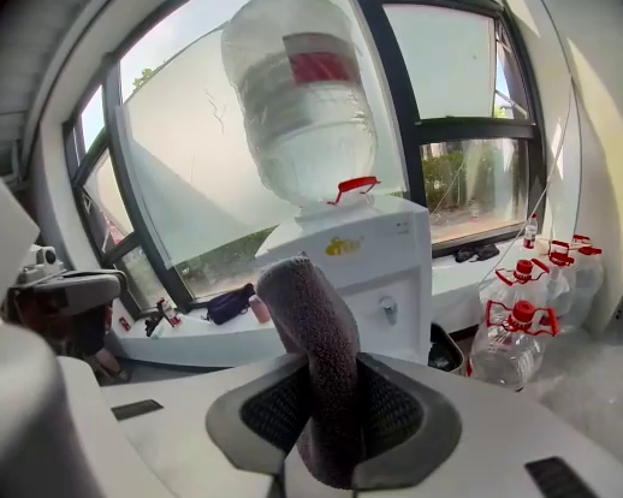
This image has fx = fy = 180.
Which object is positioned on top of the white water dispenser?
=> A large water bottle
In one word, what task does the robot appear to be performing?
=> Wiping
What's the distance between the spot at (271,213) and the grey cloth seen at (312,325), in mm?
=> 969
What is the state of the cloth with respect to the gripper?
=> The cloth is pinched between the two jaws of the gripper.
